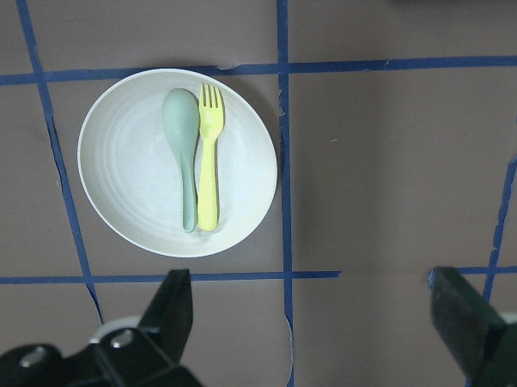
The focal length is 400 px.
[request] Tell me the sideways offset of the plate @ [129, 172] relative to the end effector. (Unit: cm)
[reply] 18.0 cm left
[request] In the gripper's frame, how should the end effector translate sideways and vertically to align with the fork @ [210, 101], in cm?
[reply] 8.6 cm left / 6.5 cm up
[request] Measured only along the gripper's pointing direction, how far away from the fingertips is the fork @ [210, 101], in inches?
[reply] 9.6 in
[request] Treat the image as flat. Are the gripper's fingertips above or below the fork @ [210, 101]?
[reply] below
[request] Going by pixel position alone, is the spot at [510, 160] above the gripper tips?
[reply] yes
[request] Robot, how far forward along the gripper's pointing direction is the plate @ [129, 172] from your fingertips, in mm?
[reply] 268 mm
